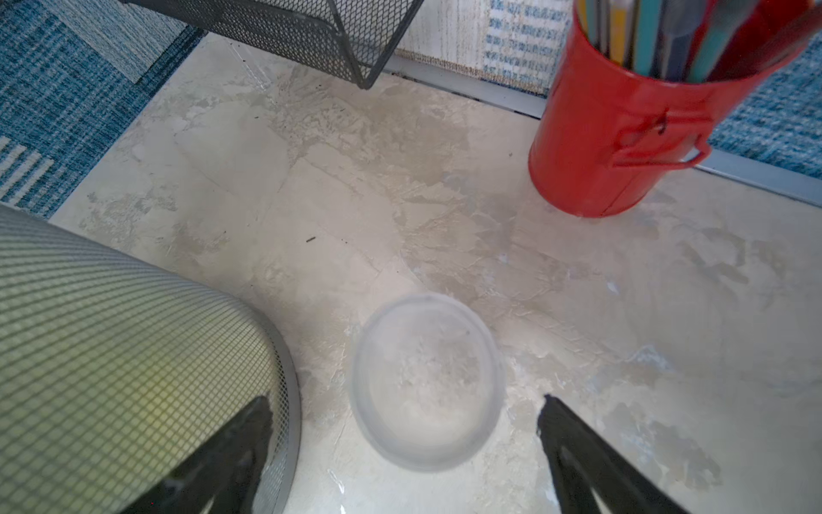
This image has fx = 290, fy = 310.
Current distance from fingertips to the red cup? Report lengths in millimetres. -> about 164 millimeters
